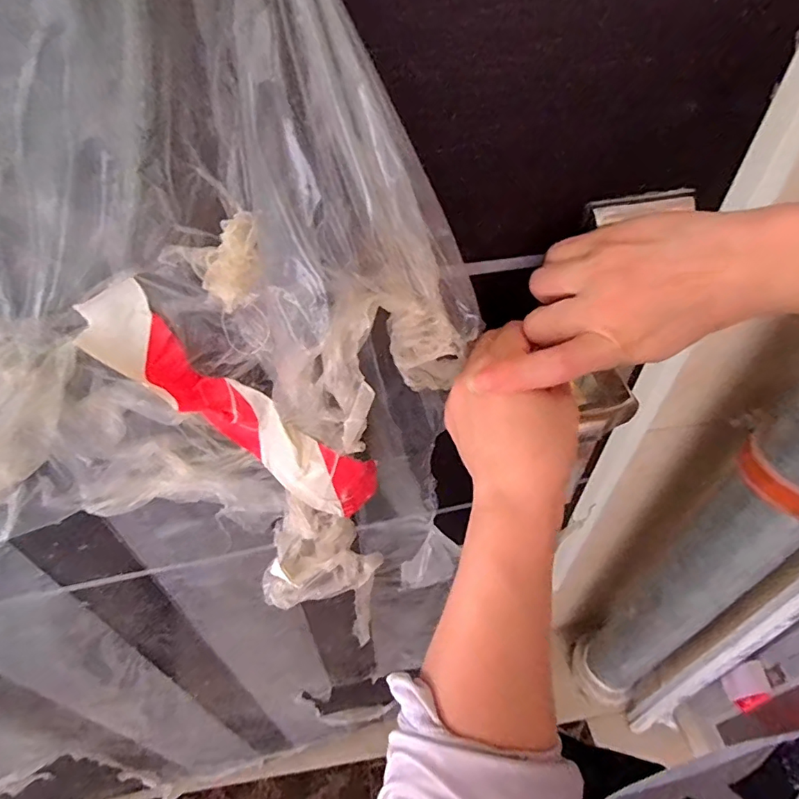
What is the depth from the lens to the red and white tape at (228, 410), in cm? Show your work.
Opposite edges: (88, 299), (361, 509)
Real span across the view ≈ 21.2 cm
Apparent span = √((361 − 88)² + (509 − 299)²) = 344 px
Focal length ≈ 500 px
Depth = focal length × real span / apparent span = 500 × 21.2 / 344 = 30.8 cm
